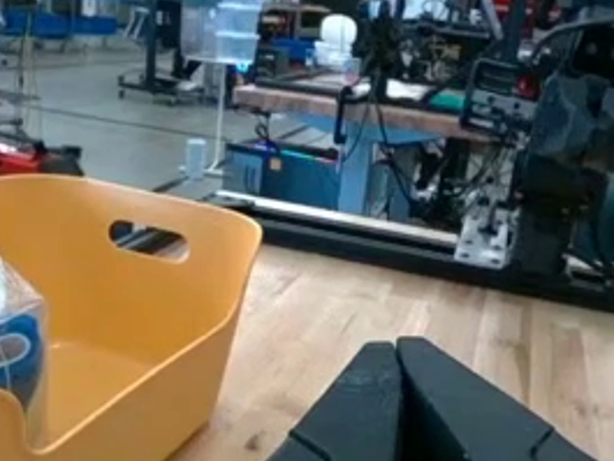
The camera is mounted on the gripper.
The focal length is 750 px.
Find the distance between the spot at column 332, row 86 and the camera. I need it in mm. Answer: 2435
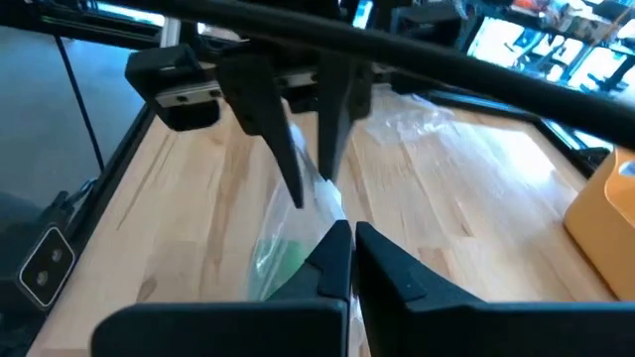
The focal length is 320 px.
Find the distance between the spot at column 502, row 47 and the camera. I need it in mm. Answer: 3226
